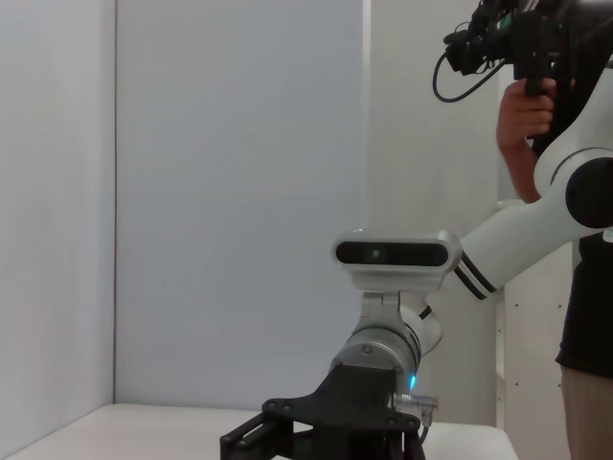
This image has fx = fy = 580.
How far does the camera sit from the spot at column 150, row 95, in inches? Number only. 34.0
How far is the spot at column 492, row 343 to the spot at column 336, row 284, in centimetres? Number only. 103.0
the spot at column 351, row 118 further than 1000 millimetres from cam No
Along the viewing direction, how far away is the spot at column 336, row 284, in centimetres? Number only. 82.1
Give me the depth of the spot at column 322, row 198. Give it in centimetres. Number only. 82.3
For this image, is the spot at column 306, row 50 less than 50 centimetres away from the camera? No
